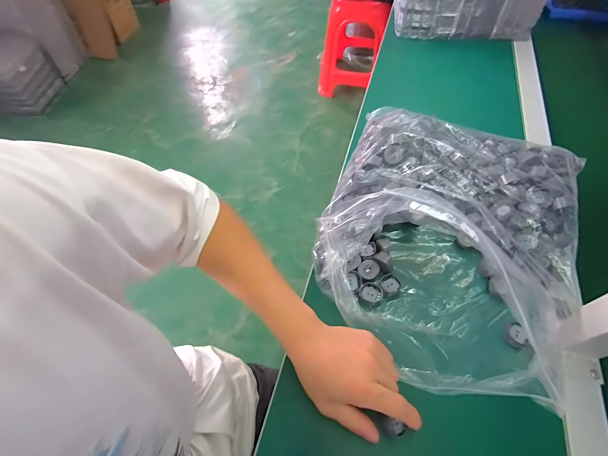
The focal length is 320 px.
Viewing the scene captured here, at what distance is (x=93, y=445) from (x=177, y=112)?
1.803 meters

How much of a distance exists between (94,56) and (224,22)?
0.832m

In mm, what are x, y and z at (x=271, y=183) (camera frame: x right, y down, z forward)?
(-143, -194, 1383)

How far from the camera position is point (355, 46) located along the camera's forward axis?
5.910ft

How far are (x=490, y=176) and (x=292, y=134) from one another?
1217 mm

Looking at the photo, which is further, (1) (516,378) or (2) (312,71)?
(2) (312,71)

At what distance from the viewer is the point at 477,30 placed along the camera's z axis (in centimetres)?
71.0

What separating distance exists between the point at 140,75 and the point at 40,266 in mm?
2113

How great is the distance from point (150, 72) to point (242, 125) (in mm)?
776

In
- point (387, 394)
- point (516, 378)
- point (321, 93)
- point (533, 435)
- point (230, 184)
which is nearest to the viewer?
point (387, 394)

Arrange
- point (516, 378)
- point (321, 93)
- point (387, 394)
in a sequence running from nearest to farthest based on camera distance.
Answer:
point (387, 394)
point (516, 378)
point (321, 93)

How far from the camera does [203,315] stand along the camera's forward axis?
108.8 centimetres

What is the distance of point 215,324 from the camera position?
107.6 centimetres

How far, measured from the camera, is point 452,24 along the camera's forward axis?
70.5 centimetres

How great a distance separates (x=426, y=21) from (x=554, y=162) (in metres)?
0.469

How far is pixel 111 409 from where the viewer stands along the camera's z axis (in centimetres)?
22.3

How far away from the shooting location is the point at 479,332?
0.376 meters

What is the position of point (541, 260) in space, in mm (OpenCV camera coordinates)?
(292, 40, 389)

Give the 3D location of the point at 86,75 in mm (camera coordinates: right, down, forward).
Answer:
(-1277, -897, 1861)

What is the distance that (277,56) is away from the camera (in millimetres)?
1911

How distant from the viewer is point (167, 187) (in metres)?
0.299

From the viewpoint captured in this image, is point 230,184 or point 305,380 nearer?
point 305,380
